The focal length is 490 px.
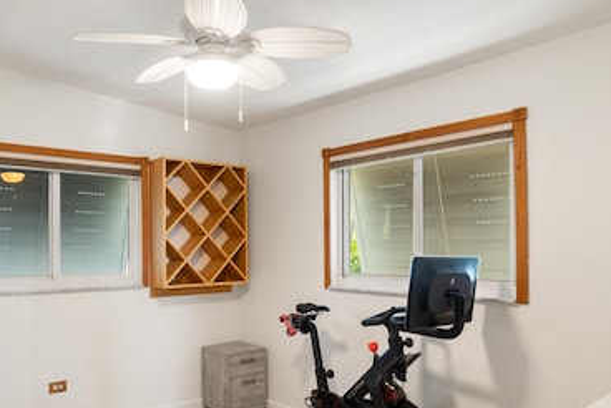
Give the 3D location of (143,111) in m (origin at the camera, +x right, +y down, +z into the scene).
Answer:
(-1.30, -0.72, 3.83)

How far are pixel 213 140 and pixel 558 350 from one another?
3.03 meters

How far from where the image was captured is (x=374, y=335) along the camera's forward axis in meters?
3.31

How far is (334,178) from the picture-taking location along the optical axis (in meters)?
3.73

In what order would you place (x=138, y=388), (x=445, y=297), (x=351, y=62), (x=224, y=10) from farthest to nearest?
1. (x=138, y=388)
2. (x=351, y=62)
3. (x=445, y=297)
4. (x=224, y=10)

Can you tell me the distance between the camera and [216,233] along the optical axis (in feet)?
13.7

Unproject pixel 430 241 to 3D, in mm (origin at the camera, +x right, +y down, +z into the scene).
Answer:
(788, 253, 3236)

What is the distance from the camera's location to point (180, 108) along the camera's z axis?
153 inches

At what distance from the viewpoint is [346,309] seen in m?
3.51

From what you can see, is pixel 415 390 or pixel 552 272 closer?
pixel 552 272

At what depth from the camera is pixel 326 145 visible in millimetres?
3755

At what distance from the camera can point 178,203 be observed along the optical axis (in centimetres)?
376

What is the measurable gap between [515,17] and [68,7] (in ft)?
6.88

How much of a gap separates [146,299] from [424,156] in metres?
2.30

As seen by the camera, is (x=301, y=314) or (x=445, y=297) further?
(x=301, y=314)

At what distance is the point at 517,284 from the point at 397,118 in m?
1.28

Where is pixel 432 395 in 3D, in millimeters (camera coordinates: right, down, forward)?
(760, 1174, 2975)

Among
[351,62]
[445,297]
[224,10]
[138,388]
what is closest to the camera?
[224,10]

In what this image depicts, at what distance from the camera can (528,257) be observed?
2672 millimetres

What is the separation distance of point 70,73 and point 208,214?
1.50 m

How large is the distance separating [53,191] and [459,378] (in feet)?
9.75

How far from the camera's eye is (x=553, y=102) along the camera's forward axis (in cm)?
267

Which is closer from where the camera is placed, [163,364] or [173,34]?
[173,34]
